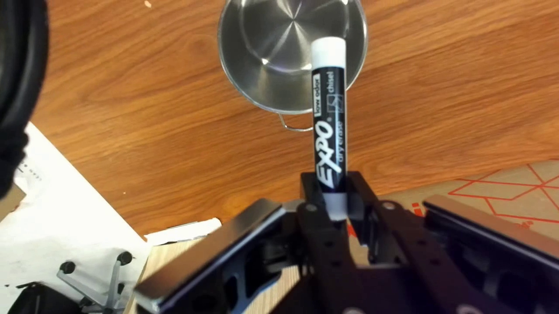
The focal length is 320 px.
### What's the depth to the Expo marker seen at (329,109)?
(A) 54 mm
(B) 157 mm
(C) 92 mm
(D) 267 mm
B

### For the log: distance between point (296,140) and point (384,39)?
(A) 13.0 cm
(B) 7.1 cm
A

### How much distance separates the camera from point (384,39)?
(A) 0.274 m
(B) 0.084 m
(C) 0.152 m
A

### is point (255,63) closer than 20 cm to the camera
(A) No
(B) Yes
A

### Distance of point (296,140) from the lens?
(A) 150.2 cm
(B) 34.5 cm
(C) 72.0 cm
B

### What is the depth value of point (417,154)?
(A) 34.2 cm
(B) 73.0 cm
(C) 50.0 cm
A

